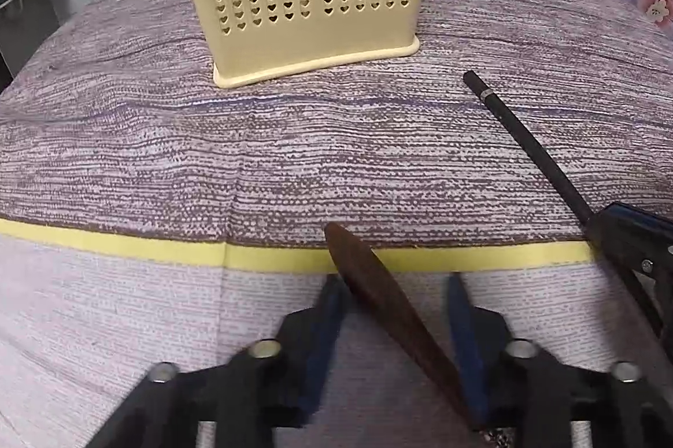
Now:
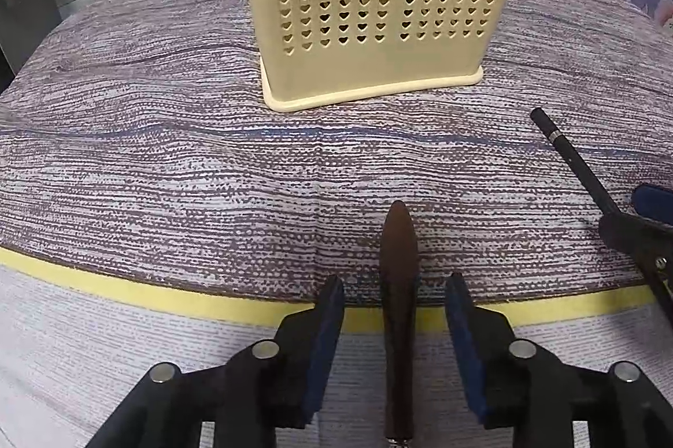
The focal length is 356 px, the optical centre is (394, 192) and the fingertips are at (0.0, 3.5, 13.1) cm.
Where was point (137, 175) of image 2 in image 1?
[104, 147]
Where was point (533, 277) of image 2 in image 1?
[448, 226]
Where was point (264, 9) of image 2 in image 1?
out of view
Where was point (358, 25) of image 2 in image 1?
[284, 4]
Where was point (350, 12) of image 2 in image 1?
out of view
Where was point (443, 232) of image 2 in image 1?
[353, 181]
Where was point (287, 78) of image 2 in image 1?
[229, 57]
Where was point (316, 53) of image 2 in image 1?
[251, 32]
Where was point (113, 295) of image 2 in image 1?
[73, 244]
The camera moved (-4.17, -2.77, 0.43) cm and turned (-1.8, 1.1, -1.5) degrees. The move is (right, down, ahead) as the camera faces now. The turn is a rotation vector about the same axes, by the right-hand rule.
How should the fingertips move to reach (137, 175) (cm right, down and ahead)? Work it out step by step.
Match in image 1: (104, 147)
Lens distortion: too large to triangulate
Estimated depth: about 14.7 cm
Right of the camera: about -13.2 cm
Down from the camera: about -0.9 cm
Offset = (right, down, depth) - fingertips = (-13.2, -0.9, 14.7) - (0.0, 3.5, 13.1) = (-13.2, -4.4, 1.6) cm
Between the fingers? no
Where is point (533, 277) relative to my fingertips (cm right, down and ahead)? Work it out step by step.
Match in image 1: (448, 226)
Lens distortion: too large to triangulate
Estimated depth: about 14.5 cm
Right of the camera: about 6.1 cm
Down from the camera: about 3.8 cm
Offset = (right, down, depth) - fingertips = (6.1, 3.8, 14.5) - (0.0, 3.5, 13.1) = (6.1, 0.3, 1.4) cm
Between the fingers? no
